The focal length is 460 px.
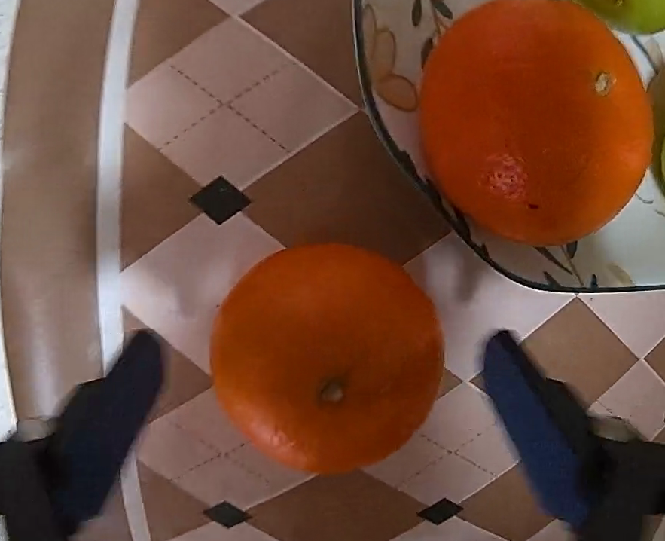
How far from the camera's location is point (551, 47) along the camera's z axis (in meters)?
0.080

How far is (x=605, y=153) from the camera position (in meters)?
0.086

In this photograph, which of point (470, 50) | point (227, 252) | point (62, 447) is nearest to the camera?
point (62, 447)

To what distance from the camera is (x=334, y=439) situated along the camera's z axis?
0.106 meters

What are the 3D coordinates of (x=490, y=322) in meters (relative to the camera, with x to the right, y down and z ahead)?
(0.054, 0.019, 0.153)

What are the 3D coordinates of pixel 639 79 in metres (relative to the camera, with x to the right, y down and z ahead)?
(0.078, -0.044, 0.089)

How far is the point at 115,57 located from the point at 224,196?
0.199 ft

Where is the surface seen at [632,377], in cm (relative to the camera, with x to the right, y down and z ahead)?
(12.7, 5.0, 16.4)

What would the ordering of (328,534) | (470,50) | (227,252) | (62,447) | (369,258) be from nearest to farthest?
1. (62,447)
2. (470,50)
3. (369,258)
4. (227,252)
5. (328,534)

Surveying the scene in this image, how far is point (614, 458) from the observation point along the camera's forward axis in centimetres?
6.6

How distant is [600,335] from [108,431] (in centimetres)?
16.7

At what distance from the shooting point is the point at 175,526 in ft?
0.525

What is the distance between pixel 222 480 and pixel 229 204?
101 mm

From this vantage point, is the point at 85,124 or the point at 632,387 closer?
the point at 85,124

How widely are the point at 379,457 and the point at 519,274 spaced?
0.061 m

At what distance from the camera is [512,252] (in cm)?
12.3

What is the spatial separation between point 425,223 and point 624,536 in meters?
0.112

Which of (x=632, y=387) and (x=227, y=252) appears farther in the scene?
(x=632, y=387)

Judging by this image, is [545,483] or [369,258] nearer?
[545,483]

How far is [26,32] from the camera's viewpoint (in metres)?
0.123

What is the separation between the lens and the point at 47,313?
14.1 centimetres

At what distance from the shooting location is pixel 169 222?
0.457 ft
